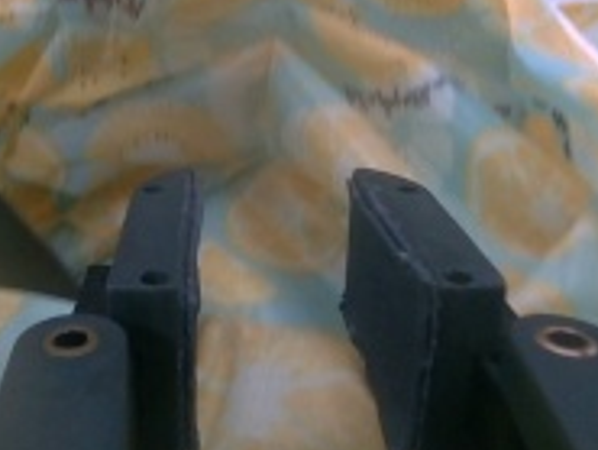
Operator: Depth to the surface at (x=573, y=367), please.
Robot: around 71 mm
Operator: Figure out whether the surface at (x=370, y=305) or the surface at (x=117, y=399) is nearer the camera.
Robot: the surface at (x=117, y=399)
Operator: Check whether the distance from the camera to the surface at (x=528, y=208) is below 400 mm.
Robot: yes
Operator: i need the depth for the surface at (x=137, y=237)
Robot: around 85 mm
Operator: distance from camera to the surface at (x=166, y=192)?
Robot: around 98 mm
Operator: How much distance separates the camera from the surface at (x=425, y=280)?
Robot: around 79 mm
